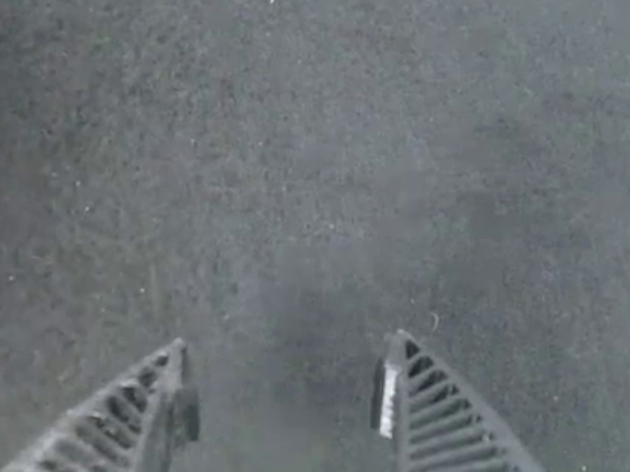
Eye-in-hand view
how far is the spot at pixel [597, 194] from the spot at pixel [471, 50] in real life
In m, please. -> 0.057
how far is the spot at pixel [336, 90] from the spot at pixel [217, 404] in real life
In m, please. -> 0.098
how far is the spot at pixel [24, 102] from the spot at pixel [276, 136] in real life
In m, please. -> 0.071
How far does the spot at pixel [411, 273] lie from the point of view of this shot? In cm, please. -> 19.7
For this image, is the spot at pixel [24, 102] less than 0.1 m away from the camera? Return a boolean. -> False
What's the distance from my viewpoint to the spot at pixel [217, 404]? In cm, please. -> 17.7
